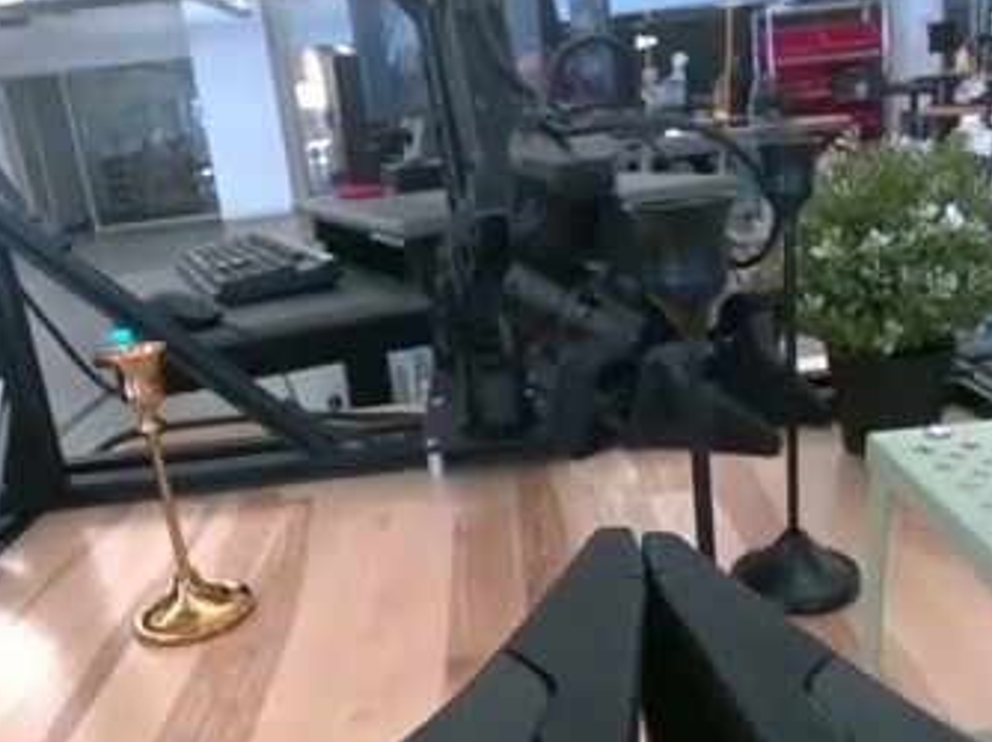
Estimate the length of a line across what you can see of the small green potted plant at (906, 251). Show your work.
Real size ≈ 16.0 cm
Endpoints: (868, 144), (950, 373)
Size in the image = √((950 - 868)² + (373 - 144)²) = 243 px
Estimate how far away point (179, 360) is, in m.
0.701
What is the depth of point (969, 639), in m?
0.445
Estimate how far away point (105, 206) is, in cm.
414.3
